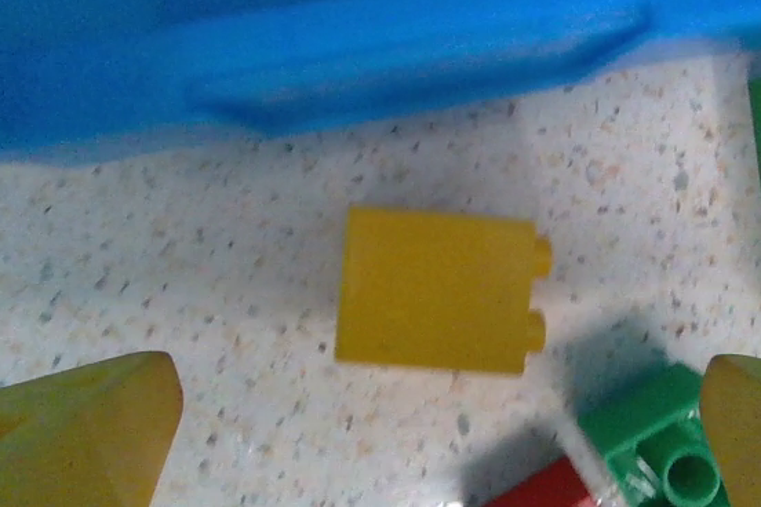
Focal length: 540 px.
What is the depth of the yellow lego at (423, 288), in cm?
10.9
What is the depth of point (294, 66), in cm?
8.4
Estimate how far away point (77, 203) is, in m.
0.14
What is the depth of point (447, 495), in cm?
13.8
